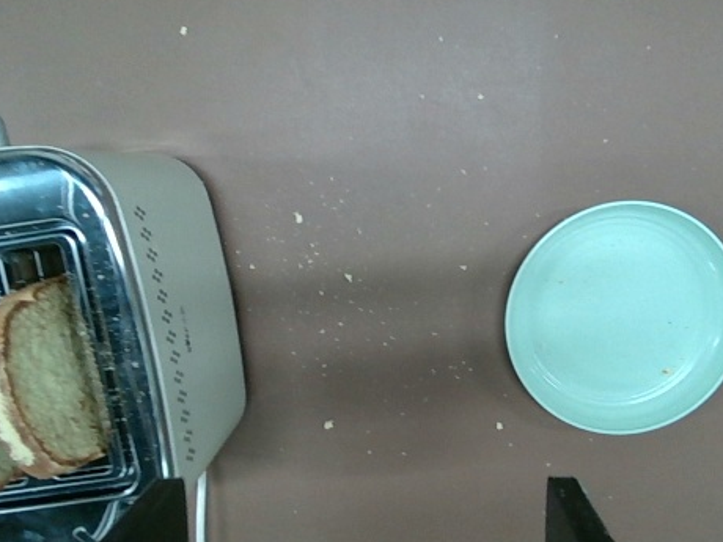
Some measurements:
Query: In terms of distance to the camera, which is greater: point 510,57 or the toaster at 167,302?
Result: point 510,57
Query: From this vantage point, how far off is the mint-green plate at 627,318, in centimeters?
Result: around 50.6 centimeters
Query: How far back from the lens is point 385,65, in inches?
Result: around 19.4 inches
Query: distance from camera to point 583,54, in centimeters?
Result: around 47.8 centimeters
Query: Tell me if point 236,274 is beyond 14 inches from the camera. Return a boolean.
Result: true
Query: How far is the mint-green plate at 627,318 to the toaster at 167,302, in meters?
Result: around 0.368 meters
